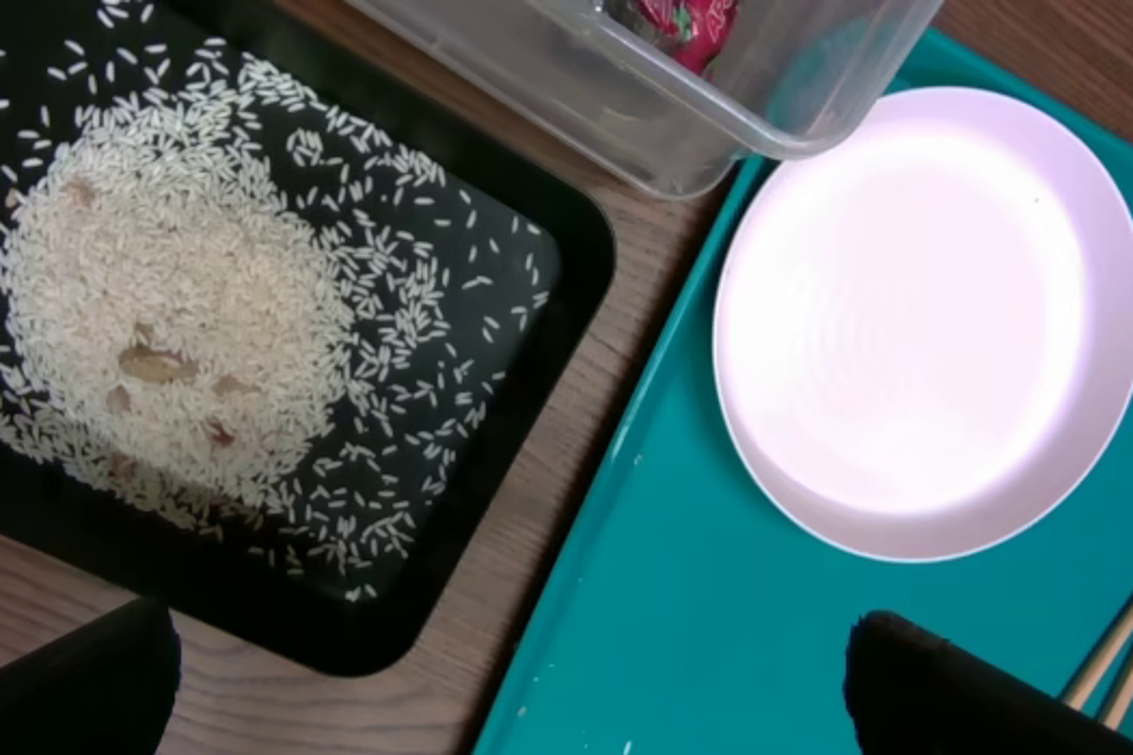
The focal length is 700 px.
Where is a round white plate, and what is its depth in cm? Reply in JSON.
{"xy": [933, 300], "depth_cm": 29.2}
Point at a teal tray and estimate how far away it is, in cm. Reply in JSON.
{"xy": [674, 678], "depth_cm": 30.1}
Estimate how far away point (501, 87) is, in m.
0.26
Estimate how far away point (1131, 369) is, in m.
0.29
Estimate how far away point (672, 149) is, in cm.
26.9
